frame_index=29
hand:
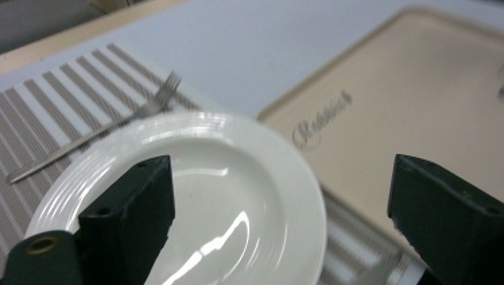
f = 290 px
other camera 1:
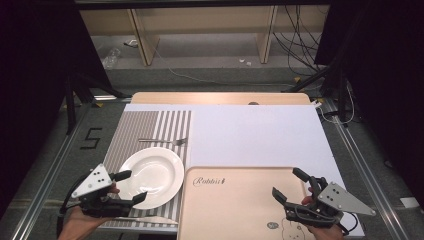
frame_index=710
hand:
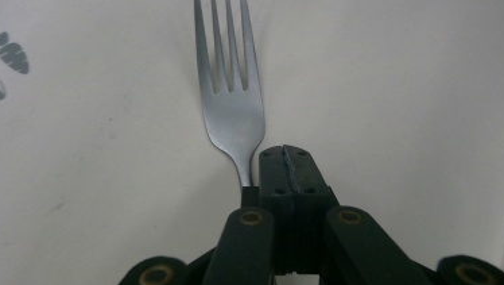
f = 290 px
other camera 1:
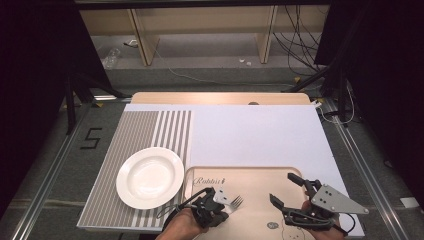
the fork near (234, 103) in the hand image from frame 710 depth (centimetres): 12.0
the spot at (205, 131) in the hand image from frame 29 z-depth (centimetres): 28.1
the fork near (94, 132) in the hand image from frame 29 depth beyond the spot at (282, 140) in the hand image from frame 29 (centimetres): 6.0
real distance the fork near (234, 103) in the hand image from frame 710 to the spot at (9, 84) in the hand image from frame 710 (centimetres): 8.5
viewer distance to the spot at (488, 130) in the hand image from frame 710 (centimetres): 13.2
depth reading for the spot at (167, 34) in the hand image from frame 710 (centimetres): 12.6
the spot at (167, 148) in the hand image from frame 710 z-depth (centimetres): 11.4
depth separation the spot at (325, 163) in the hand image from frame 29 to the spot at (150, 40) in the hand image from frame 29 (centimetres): 17.2
